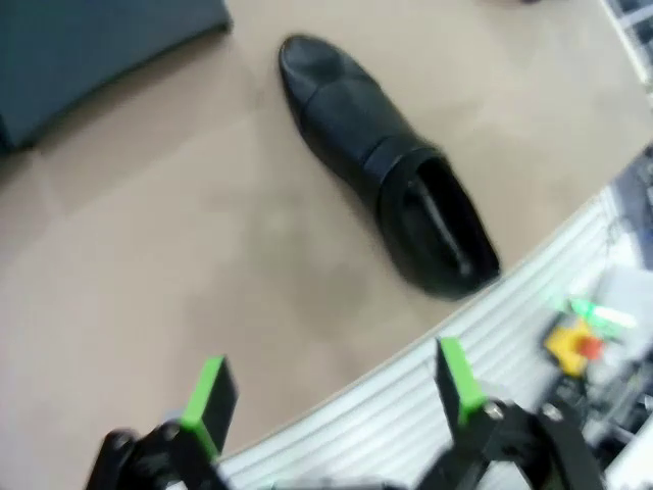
How far does the glossy black shoe lie from the point of view of this shot, in inches?

11.1

how wide would u say the glossy black shoe is
Measure in inches.

2.6

